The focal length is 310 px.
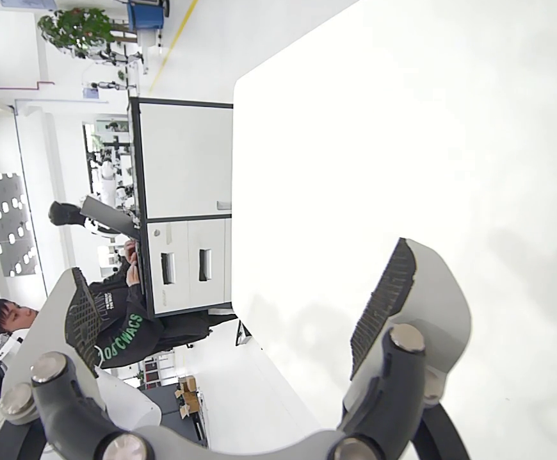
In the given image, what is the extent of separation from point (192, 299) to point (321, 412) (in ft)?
2.437

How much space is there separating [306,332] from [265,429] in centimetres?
250.8

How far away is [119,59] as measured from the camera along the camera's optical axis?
16.213ft

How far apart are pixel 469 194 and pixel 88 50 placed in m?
6.167

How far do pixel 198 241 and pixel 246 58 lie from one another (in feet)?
5.924

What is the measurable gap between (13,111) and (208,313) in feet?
20.290

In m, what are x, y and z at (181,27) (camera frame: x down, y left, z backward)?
(-2.479, 1.206, -3.702)

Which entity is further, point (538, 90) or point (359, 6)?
point (359, 6)

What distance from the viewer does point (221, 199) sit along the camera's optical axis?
102.7 centimetres

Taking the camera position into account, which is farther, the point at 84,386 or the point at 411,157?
the point at 411,157

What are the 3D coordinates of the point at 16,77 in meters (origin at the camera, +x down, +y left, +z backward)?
(-2.696, 4.575, -4.851)

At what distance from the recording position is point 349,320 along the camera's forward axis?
417 mm

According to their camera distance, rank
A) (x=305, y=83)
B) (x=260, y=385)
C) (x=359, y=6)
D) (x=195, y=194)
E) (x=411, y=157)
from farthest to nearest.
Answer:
(x=260, y=385)
(x=195, y=194)
(x=305, y=83)
(x=359, y=6)
(x=411, y=157)

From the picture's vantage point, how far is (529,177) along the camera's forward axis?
0.759ft

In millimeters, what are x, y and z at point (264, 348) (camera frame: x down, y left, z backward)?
(259, 37, -657)

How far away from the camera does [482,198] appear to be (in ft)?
0.863

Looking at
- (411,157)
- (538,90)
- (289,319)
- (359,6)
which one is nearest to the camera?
(538,90)

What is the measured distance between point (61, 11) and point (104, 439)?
19.313 ft

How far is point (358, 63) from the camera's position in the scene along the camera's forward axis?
37.7 cm

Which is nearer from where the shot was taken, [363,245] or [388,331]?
[388,331]

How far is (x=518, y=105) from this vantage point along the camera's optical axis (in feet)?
0.768

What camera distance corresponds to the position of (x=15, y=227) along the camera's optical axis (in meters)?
5.075

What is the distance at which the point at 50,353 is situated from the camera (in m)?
0.077
